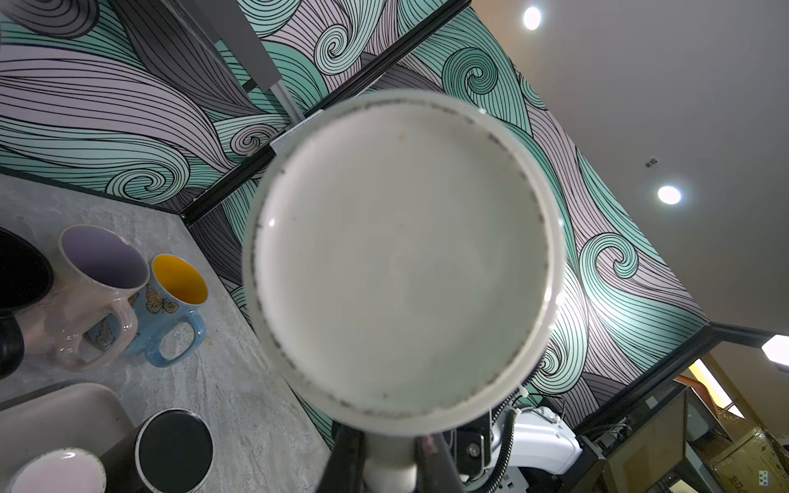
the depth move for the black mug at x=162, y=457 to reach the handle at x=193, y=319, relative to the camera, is farther
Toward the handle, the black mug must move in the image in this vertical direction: up.
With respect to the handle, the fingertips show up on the right side of the frame.
